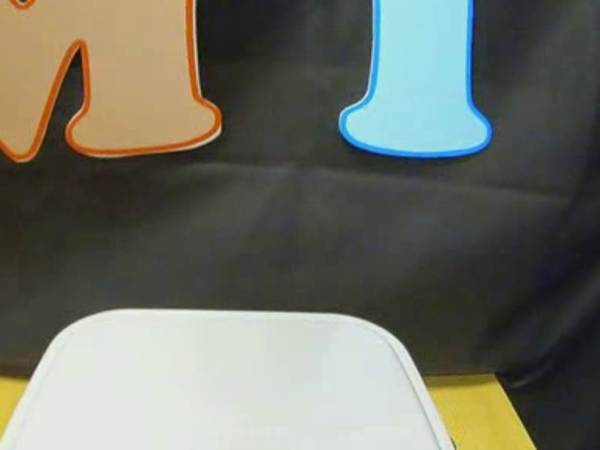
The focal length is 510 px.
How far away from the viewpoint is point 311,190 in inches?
19.52

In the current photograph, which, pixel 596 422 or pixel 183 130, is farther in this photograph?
pixel 596 422

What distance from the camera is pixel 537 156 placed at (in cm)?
51.9

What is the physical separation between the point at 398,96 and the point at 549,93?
191mm

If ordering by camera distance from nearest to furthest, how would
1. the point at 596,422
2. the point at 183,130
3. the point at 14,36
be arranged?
the point at 14,36, the point at 183,130, the point at 596,422

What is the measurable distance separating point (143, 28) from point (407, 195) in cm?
31.9

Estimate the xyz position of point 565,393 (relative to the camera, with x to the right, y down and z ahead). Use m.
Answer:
(0.456, 0.300, 0.700)

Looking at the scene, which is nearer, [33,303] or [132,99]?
[132,99]

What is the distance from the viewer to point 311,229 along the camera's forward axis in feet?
1.672

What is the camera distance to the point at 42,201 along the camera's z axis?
436mm

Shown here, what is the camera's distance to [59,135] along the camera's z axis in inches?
16.24

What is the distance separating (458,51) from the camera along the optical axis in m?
0.476

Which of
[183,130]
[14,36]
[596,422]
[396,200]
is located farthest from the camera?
[596,422]

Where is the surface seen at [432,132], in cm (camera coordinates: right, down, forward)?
(13.8, -11.1, 49.5)

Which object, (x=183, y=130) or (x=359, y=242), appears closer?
(x=183, y=130)

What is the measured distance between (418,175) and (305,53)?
7.11 inches

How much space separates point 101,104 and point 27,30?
10.8 cm

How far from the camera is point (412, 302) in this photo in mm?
559

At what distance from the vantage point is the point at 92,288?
48.7 centimetres

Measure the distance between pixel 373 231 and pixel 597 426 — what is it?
0.651 m

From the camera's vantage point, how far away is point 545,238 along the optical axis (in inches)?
21.98

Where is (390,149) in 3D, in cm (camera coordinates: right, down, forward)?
(9.3, -8.8, 49.4)

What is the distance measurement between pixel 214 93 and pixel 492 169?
0.306 m
